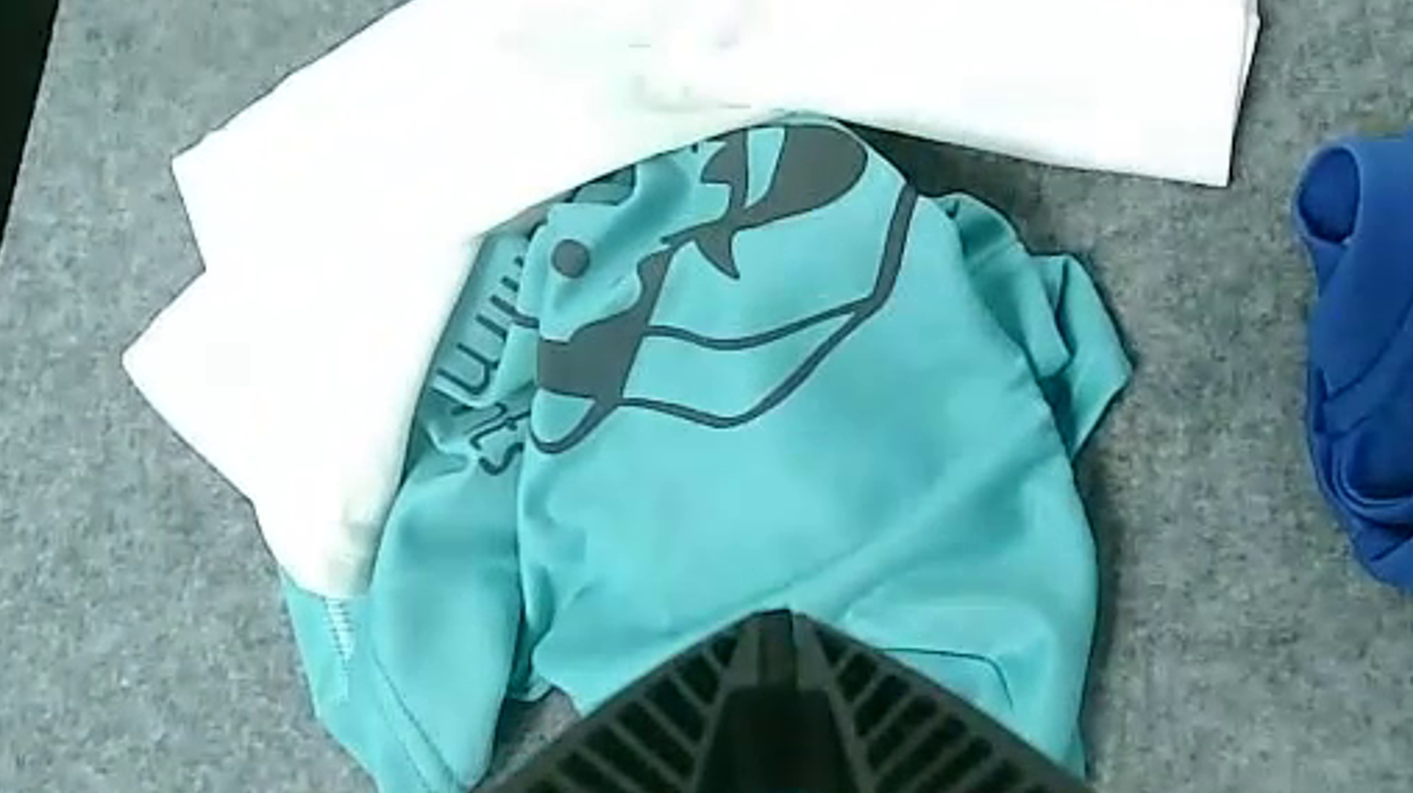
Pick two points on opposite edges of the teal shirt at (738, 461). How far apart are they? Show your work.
Real span ≈ 17.3 cm
Endpoints: (397, 492), (1090, 430)
Span in pixels = sqrt((1090 - 397)^2 + (492 - 430)^2) = 696 px
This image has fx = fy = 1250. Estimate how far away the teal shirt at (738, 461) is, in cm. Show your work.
Depth = focal length * real span / span in pixels = 1250 * 17.3 / 696 = 31.1 cm
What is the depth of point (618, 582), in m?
0.314
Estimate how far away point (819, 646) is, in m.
0.125
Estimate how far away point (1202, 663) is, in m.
0.296
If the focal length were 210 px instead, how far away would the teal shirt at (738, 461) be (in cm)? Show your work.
Depth = focal length * real span / span in pixels = 210 * 17.3 / 696 = 5.2 cm
